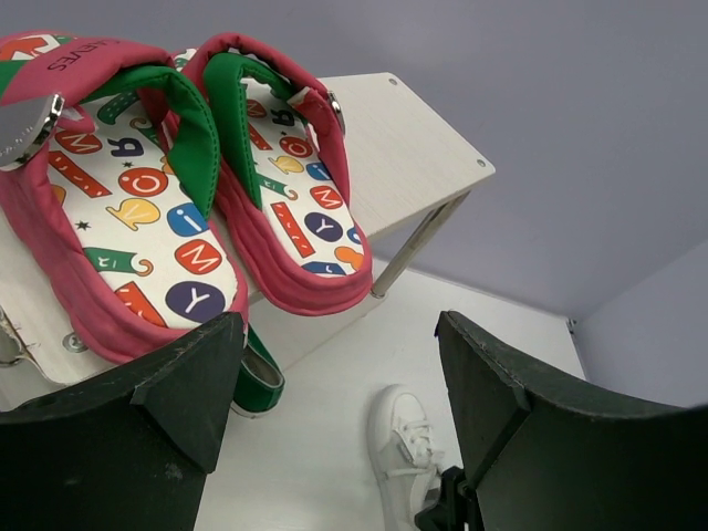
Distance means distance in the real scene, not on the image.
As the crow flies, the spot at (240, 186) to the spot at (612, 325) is 95.1 centimeters.
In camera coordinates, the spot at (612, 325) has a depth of 94.7 centimeters.
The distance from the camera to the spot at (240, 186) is 25.9 centimeters.
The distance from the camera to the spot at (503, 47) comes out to 55.7 centimeters.
